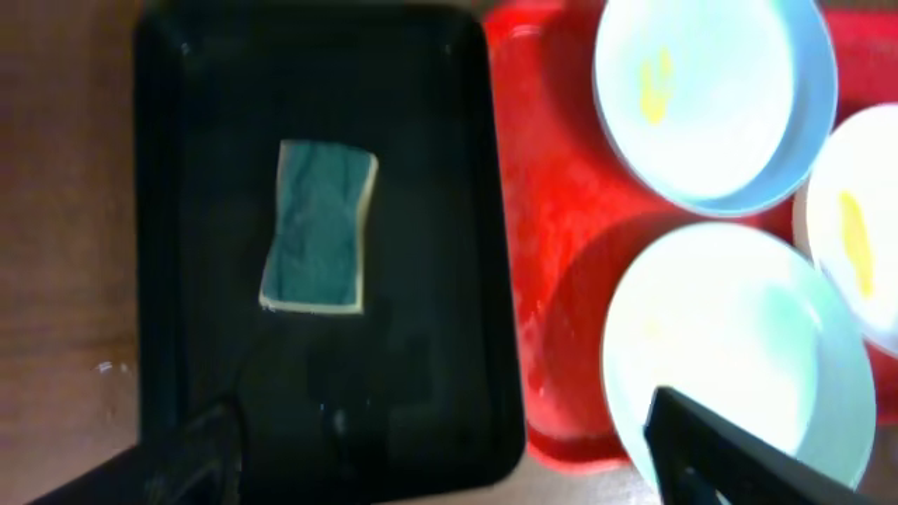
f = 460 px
Q: Can I get the width of the green sponge at pixel x=322, y=229? Spell it out.
A: five centimetres
Q: From where the camera stands, is the green sponge at pixel x=322, y=229 or the black tray at pixel x=420, y=167 closer?
A: the green sponge
Q: From end to end, how long is the green sponge at pixel x=322, y=229? Spell it out.
A: nine centimetres
